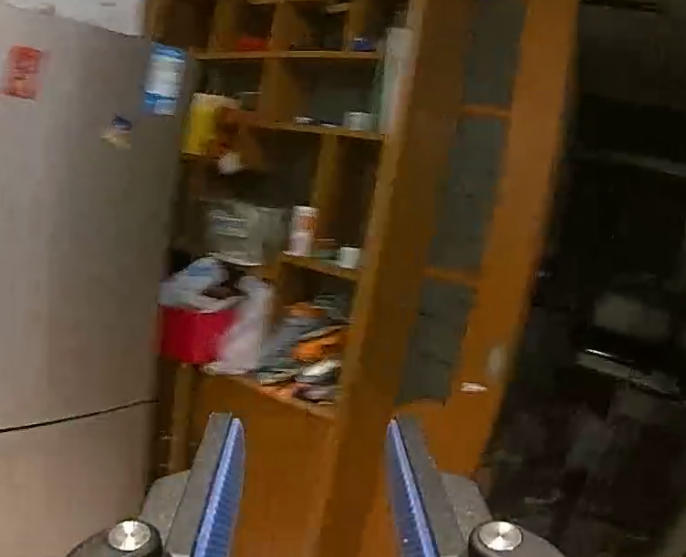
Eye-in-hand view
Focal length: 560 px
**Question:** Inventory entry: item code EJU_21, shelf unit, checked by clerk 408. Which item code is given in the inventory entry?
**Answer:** EJU_21

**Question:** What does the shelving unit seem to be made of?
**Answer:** Brown wood

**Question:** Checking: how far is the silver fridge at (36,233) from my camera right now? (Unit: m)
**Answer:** 0.905 metres

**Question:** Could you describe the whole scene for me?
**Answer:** A grey fridge with a few colourful stickers or magnets stands on the left, next to wooden shelves holding bags, containers and assorted odds and ends. To the right is a wooden frame with dark panels, and beyond it a very dark area. Two gripper jaws with blue inner faces reach in from the bottom, and the picture is somewhat blurry.

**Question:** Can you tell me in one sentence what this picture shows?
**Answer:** A two-jawed gripper points toward a cluttered wooden shelf unit that stands beside a grey fridge in a dim room.

